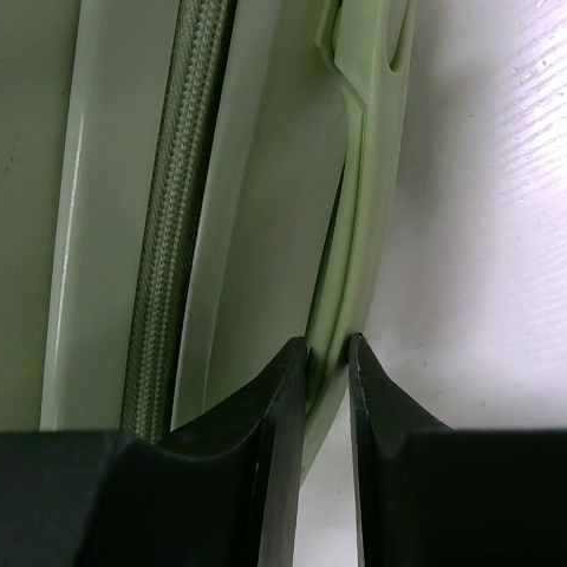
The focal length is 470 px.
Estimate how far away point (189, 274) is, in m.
0.116
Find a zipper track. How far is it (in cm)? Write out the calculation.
Position in the image: (206, 20)
Edges: (148, 213), (198, 221)
Size in the image = √((198 - 148)² + (221 - 213)²) = 51 px
Physical size ≈ 1.2 cm
Depth = focal length · physical size / size in the image = 470 · 1.2 / 51 = 11.1 cm
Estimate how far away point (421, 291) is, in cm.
20.8
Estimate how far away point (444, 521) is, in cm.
3.0
